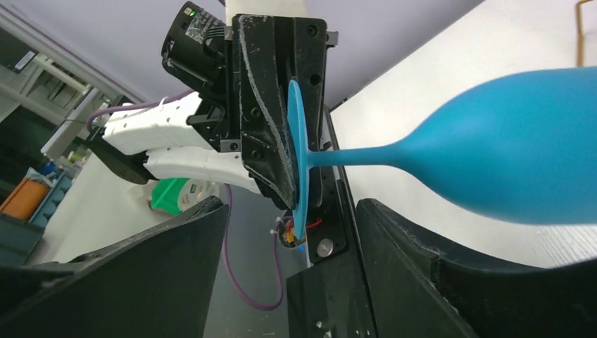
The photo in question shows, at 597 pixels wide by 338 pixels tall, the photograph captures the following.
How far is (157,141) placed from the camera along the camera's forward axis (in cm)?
41.4

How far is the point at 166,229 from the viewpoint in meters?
0.098

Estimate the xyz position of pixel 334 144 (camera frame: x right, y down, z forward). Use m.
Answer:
(0.075, -0.046, 0.601)

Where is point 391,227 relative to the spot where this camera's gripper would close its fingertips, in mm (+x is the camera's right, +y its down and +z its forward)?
(35, 2, -46)

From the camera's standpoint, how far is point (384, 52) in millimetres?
648

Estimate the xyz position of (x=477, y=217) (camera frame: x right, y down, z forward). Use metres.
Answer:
(0.211, 0.059, 0.350)

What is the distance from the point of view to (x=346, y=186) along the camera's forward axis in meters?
0.516

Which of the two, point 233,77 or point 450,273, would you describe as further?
point 233,77

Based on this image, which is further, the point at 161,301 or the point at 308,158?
the point at 308,158

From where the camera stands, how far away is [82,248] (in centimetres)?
196.8

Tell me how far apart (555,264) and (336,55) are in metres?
0.517

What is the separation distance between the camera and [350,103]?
25.51 inches

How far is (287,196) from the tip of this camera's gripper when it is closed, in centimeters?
1.7

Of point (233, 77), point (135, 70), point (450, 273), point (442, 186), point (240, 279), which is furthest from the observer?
point (135, 70)

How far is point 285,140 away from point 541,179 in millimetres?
120

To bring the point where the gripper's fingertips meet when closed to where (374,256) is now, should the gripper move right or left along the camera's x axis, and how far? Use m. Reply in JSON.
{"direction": "right", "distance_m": 0.035}

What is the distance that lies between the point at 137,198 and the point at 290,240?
7.441 ft

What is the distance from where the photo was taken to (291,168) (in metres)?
0.165

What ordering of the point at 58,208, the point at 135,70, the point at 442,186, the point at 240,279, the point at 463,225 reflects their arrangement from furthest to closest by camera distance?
the point at 58,208, the point at 135,70, the point at 240,279, the point at 463,225, the point at 442,186

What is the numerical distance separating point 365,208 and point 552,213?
8.3 cm

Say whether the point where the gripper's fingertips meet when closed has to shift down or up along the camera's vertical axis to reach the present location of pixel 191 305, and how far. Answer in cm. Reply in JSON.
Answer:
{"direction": "down", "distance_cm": 3.1}

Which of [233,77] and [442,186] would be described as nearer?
[442,186]

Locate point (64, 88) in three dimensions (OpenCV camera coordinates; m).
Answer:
(-1.839, -0.628, 2.382)

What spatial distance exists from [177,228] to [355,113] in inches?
21.82

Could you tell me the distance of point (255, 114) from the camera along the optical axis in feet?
0.655

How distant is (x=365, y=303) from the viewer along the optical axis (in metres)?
0.382

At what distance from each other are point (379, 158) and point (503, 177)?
2.08 inches
